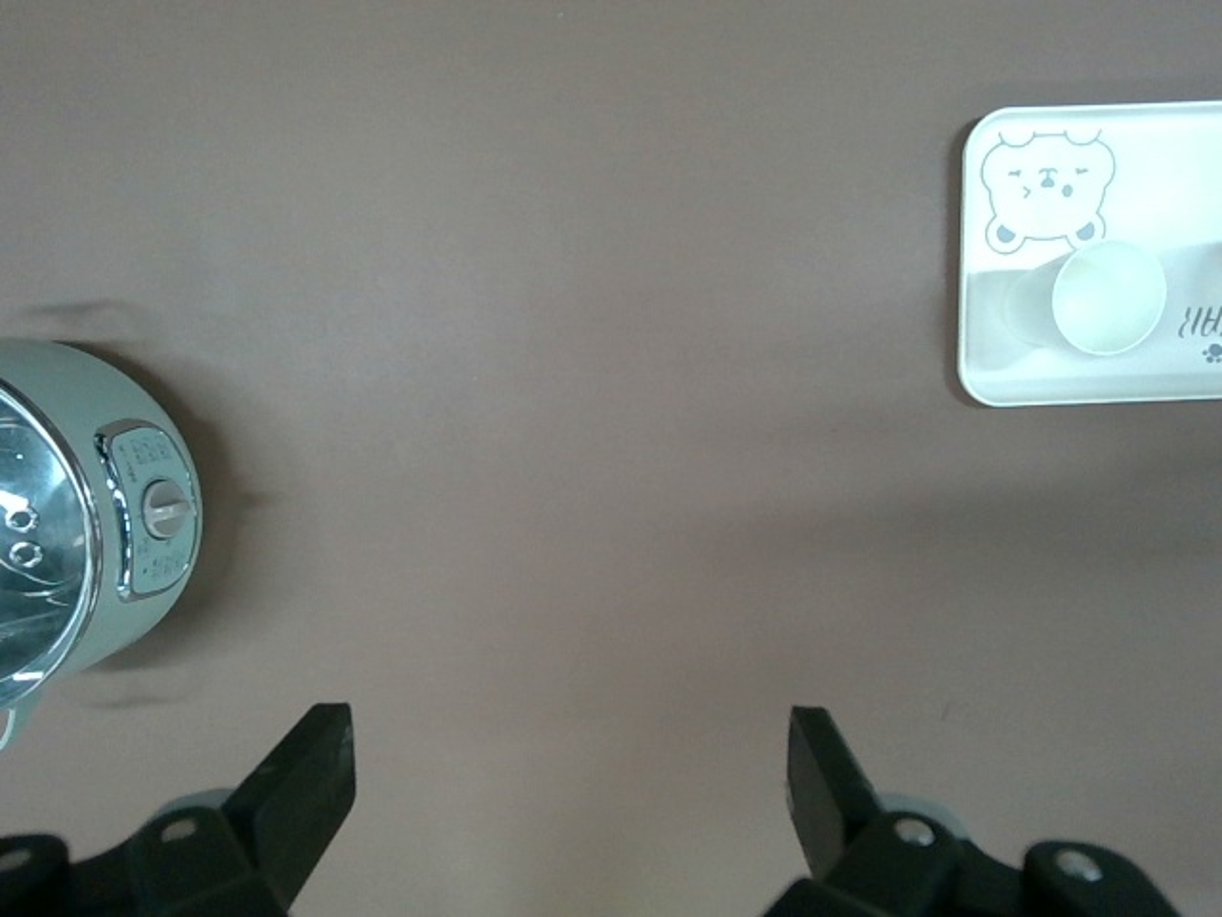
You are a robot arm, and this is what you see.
(1) Determine whether the small white plastic cup is narrower than 5 cm. Yes or no?
Solution: No
(2) How far into the scene is the small white plastic cup, counting from the camera? Use cm. Round it.
Solution: 52 cm
